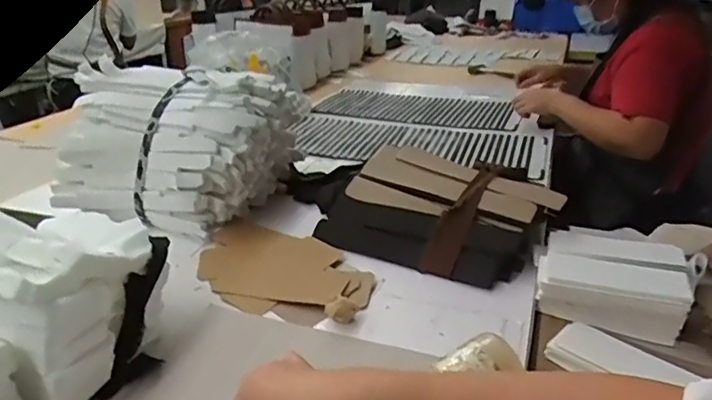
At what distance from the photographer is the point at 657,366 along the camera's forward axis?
555 millimetres

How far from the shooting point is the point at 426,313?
2.114 feet

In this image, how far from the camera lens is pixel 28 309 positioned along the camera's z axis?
44.8cm

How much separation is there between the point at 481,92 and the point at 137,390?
142.5cm

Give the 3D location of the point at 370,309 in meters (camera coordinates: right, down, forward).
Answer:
(0.017, 0.128, 0.645)

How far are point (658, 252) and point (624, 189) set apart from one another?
0.56 m

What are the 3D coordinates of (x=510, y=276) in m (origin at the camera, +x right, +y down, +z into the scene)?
(0.197, 0.097, 0.702)

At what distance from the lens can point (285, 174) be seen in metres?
0.96

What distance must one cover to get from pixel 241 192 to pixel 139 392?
0.34 m

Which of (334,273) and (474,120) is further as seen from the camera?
(474,120)

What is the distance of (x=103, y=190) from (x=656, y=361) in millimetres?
732

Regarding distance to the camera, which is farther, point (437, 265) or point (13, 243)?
point (437, 265)

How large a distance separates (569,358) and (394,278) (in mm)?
221

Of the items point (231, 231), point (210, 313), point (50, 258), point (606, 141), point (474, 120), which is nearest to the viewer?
point (50, 258)

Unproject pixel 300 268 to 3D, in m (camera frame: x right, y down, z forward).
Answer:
(-0.071, 0.086, 0.698)

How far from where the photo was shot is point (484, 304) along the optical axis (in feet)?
2.07

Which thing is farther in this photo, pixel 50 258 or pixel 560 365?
pixel 560 365

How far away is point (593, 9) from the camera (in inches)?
43.56

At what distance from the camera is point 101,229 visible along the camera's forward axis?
59.6 centimetres

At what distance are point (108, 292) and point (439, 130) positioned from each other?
2.829 feet

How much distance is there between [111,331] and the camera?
1.719ft

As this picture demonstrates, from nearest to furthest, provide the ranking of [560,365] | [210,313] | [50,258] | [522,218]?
1. [50,258]
2. [560,365]
3. [210,313]
4. [522,218]

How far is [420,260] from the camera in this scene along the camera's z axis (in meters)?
0.71
